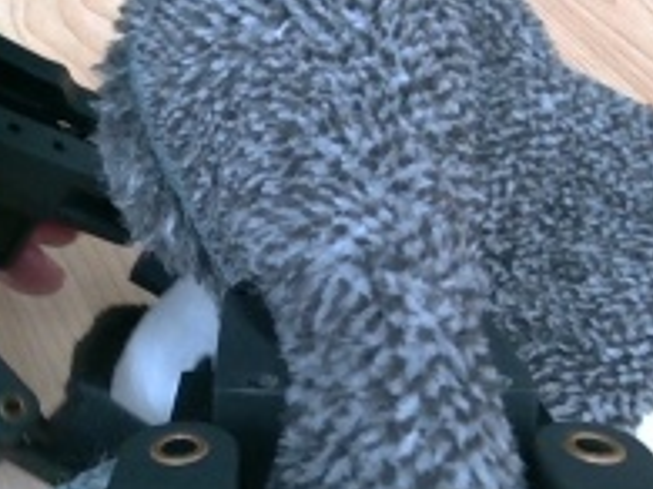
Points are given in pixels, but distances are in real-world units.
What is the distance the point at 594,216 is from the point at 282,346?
55mm

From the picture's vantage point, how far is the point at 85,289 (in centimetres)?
24.1

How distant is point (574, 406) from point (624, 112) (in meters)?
0.057

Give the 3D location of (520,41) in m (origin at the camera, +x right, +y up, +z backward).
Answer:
(0.034, 0.036, -0.134)

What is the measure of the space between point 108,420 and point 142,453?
0.067 m

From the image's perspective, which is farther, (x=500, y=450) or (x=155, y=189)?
(x=155, y=189)

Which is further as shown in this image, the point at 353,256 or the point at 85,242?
the point at 85,242

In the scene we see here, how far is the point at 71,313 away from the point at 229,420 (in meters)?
0.177

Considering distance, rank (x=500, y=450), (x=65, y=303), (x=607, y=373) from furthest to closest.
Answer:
(x=65, y=303) → (x=607, y=373) → (x=500, y=450)

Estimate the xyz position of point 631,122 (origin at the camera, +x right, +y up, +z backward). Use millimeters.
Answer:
(50, 20, -125)

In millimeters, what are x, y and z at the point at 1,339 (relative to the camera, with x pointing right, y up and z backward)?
(-109, -32, -236)

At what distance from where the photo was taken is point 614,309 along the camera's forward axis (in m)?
0.100

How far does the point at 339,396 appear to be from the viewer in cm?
7.3

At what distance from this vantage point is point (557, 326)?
9.9 cm

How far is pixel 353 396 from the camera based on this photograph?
7.2cm

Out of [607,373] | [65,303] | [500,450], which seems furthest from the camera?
[65,303]

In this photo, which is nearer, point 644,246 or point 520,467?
point 520,467

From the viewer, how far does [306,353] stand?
0.078 m

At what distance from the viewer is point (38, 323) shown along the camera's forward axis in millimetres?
237

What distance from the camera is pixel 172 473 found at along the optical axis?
68mm

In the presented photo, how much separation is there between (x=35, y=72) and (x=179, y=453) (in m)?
0.123

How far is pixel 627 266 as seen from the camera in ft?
0.342
